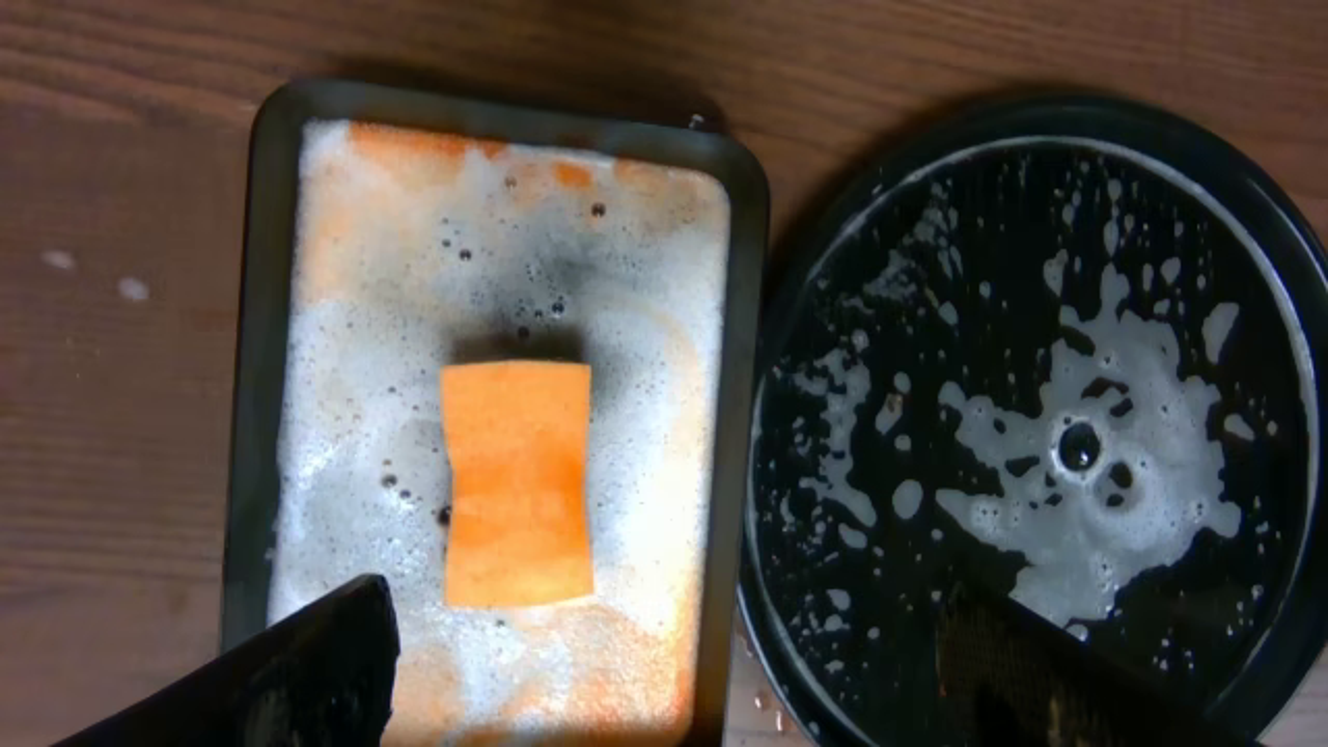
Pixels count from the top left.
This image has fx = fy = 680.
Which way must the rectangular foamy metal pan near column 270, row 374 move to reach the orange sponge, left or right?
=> Right
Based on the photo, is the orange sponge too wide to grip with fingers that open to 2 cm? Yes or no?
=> Yes
